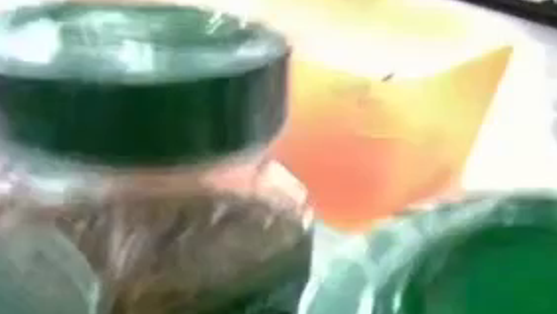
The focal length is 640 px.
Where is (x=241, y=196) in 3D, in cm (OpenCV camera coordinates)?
(-0.5, 0.6, 8.9)

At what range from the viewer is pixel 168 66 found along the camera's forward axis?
3.16 inches

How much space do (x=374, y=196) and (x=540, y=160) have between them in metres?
0.103

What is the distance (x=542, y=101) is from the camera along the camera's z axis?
14.48 inches

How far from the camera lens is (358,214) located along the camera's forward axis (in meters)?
0.255

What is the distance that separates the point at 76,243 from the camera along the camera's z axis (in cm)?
8.2

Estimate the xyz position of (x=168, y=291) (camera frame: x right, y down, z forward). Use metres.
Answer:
(-0.013, 0.017, 0.083)

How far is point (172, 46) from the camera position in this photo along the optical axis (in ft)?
0.285

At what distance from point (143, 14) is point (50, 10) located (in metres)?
0.012

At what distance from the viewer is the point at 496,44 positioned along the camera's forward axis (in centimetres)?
27.0

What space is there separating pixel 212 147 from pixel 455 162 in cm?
21.5

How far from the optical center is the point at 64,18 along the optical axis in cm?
9.4

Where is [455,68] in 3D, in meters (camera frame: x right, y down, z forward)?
(0.068, -0.034, 0.244)

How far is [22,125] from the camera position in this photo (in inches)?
3.17

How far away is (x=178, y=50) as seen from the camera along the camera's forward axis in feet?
0.281

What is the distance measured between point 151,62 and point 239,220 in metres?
0.023

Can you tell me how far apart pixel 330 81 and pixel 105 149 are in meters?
0.161
